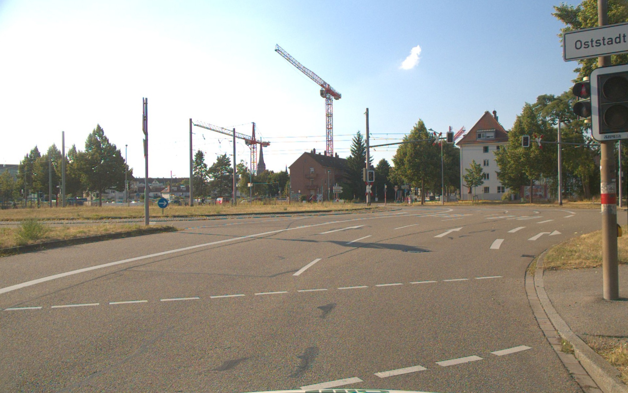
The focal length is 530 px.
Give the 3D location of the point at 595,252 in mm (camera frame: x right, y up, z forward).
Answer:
(6305, -1292, 12068)

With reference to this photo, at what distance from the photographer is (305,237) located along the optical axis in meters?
18.3

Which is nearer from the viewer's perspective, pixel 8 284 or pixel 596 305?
pixel 596 305

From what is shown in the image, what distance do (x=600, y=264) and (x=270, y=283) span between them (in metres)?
6.84

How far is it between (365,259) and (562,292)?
4.98 meters

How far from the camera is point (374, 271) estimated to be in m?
10.5

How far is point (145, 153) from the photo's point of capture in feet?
69.9

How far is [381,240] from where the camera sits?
17032 millimetres

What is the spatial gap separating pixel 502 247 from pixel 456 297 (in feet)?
24.1

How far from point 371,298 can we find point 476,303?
1.49 meters

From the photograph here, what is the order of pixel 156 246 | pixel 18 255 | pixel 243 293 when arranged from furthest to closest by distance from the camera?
pixel 156 246
pixel 18 255
pixel 243 293

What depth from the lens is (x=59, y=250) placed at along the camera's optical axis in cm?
1447

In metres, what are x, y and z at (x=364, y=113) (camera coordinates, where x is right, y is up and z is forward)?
(4.19, 7.01, 48.95)

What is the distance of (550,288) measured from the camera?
28.5ft

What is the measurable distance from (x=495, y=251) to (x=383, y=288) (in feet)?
20.7

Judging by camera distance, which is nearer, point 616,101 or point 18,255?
point 18,255

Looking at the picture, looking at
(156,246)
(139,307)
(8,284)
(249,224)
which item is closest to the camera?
(139,307)

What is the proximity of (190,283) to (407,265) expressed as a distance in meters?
4.73

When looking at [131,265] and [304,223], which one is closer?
[131,265]

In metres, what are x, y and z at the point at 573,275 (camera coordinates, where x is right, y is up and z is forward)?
(4.65, -1.44, 9.66)

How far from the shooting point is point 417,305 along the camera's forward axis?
7.29 meters

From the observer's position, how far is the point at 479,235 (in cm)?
1832

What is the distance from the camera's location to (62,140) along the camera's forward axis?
197 feet
